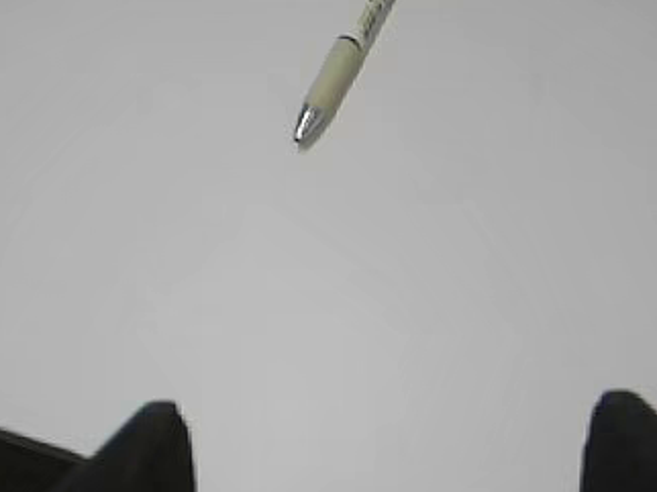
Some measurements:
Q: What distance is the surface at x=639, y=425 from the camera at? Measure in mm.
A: From the lens, the surface at x=639, y=425 is about 105 mm away.
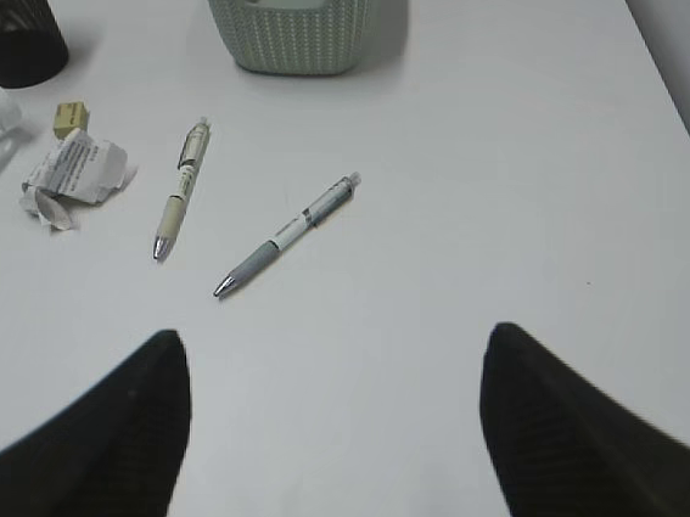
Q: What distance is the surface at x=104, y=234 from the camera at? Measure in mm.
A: From the lens, the surface at x=104, y=234 is about 425 mm away.
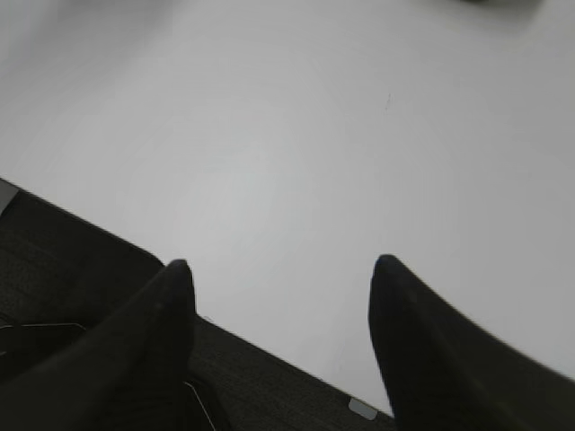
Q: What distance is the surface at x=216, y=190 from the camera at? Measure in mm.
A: From the lens, the surface at x=216, y=190 is about 345 mm away.
